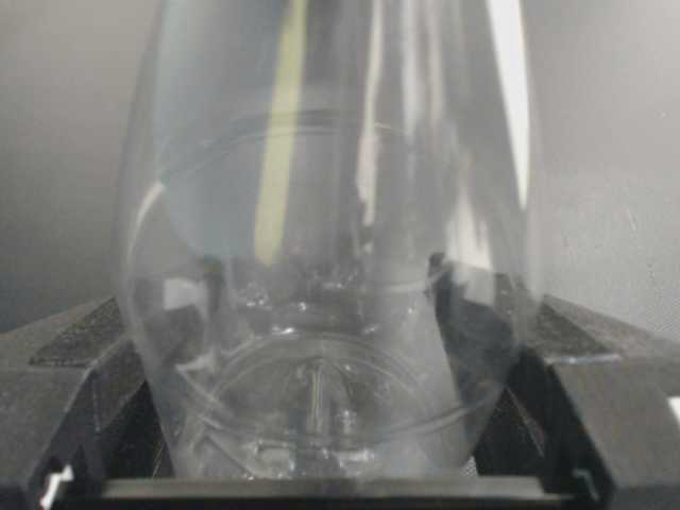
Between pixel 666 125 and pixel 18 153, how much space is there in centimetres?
15.8

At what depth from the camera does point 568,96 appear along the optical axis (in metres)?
0.164

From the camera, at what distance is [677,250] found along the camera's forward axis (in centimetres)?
14.8

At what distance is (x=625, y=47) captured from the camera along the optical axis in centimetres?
16.5

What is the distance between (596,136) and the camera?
6.28 inches

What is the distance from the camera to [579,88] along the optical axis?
0.164 metres

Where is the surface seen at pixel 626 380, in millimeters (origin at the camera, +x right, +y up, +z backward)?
(37, -16, -83)

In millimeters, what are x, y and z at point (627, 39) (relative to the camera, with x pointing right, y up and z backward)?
(74, 52, -165)

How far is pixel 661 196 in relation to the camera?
15.2cm

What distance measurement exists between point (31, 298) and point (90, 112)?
4.9cm

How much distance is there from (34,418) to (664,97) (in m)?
0.150

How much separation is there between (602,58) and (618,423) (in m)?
0.115

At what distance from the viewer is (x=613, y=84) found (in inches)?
6.40

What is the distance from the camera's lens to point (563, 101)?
0.164 meters

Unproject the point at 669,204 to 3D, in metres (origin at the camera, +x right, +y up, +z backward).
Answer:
(0.077, 0.010, -0.151)

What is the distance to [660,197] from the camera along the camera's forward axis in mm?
152

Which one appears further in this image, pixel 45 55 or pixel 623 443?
pixel 45 55

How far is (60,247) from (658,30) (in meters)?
0.155
